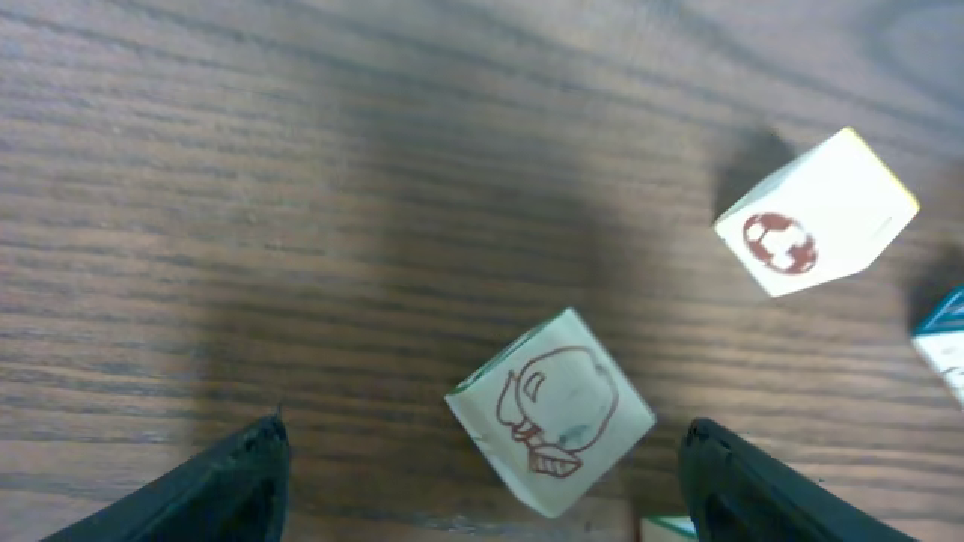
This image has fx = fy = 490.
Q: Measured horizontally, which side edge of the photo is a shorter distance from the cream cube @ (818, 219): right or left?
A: right
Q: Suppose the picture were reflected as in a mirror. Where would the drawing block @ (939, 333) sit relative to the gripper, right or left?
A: left
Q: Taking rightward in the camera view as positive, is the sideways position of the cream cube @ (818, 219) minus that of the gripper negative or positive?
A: positive
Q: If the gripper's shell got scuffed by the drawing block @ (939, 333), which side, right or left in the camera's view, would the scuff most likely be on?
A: right
